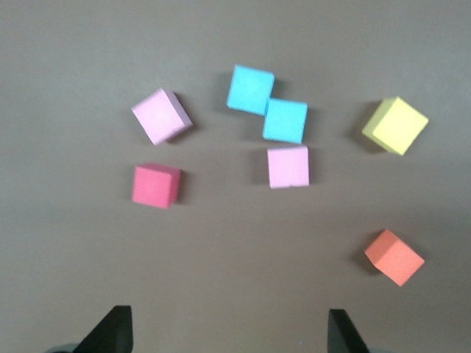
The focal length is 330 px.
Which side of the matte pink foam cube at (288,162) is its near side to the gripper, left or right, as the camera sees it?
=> left
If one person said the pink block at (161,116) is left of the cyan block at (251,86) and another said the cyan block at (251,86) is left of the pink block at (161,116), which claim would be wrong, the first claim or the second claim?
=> the second claim
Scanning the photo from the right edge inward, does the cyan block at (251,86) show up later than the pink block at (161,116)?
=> no
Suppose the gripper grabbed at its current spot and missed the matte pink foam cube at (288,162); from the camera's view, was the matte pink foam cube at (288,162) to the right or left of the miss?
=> right
